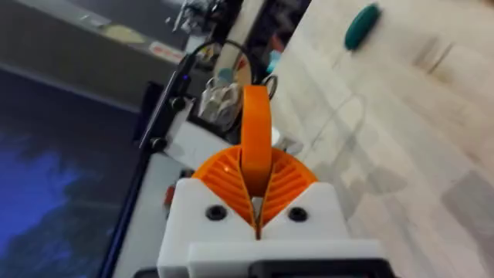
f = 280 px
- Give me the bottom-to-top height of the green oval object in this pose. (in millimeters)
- Approx. 32 mm.
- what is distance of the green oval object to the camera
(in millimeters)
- Approx. 515 mm.
